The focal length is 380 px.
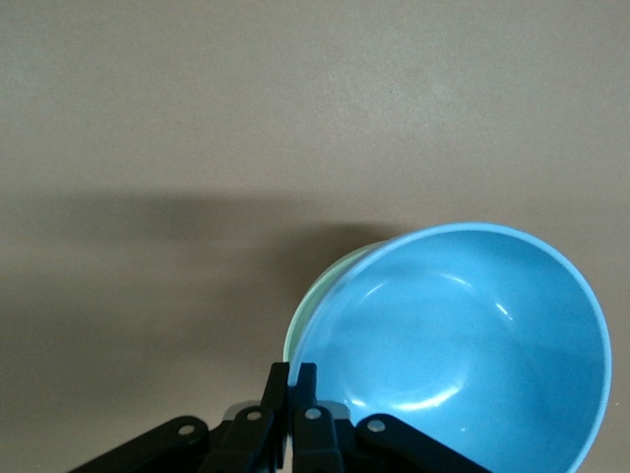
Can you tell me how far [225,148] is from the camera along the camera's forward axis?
0.222 meters

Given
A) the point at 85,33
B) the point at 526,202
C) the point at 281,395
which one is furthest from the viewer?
the point at 526,202

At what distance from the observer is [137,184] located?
0.737ft

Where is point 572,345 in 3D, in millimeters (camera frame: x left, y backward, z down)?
(-105, -155, 43)

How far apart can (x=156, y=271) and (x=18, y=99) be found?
0.120m

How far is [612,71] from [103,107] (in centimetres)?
29.5

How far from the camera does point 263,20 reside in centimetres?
20.5

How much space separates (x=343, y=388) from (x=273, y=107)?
155mm

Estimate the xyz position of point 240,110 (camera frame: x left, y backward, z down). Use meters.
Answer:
(0.044, -0.217, -0.074)

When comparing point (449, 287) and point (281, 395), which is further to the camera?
point (449, 287)

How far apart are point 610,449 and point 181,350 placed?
321mm

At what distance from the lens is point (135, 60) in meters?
0.207

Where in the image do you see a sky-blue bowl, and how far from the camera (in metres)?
(463, 346), 0.178 metres

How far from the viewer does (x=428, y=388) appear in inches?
7.11

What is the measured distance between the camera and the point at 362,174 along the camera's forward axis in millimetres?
231

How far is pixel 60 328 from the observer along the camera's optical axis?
0.804ft

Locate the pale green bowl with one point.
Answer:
[304, 313]

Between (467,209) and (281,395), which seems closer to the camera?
(281,395)

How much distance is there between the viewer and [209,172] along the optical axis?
225mm
